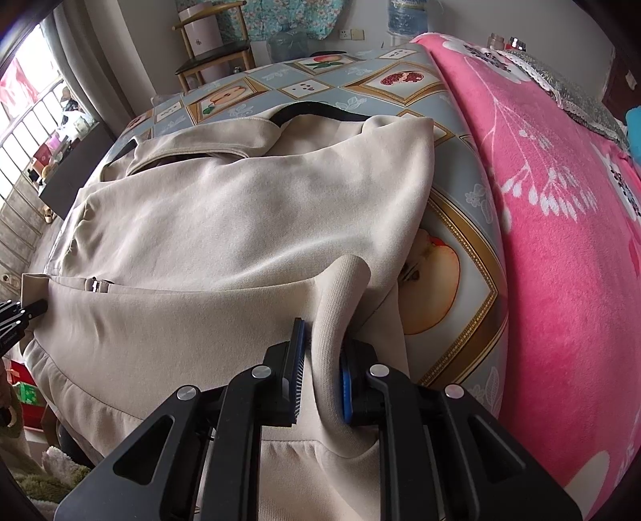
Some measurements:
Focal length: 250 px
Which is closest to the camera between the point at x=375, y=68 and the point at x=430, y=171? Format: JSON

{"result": "point at x=430, y=171"}

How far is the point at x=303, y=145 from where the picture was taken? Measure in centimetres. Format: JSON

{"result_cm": 22.2}

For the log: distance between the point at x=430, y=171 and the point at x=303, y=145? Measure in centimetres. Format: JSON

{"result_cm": 12.8}

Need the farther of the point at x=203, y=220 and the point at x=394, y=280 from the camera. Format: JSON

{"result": "point at x=203, y=220"}

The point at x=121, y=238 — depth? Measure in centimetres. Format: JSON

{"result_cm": 19.4}

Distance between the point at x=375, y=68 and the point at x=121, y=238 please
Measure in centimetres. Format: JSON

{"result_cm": 44.2}

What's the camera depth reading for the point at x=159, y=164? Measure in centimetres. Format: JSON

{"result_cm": 21.4}

